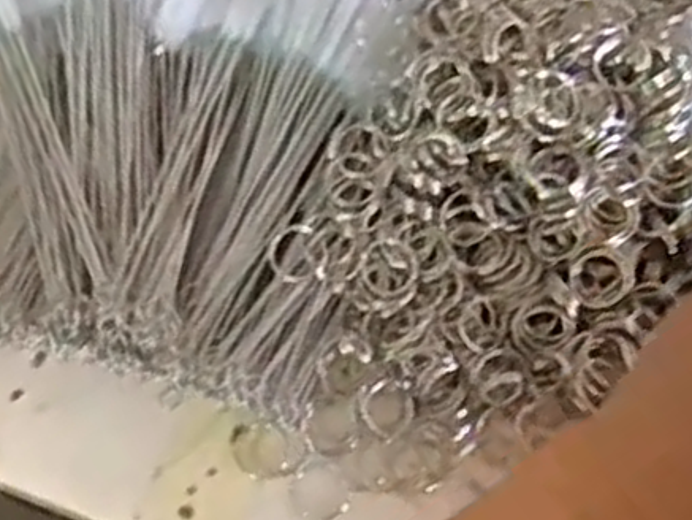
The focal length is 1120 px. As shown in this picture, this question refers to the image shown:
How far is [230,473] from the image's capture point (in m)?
0.482

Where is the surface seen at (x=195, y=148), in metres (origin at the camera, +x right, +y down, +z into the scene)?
(-0.067, -0.050, 0.501)

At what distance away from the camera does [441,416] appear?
489 millimetres

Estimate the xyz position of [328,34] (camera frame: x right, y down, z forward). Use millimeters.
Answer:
(-8, -102, 511)

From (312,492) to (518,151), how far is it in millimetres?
175

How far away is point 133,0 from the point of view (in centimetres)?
50.6

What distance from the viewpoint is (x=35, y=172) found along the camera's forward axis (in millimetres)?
492

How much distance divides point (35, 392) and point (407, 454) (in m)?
0.168

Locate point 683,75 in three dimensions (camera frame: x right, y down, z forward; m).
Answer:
(0.151, -0.082, 0.506)

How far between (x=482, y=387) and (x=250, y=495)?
0.112m

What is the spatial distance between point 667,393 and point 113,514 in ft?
0.847

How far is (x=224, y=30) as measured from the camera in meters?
0.508

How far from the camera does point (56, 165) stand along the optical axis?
0.491m

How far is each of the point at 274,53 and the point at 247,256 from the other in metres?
0.096

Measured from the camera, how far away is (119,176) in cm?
49.3

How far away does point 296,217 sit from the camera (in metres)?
0.501

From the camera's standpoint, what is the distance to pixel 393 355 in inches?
19.43
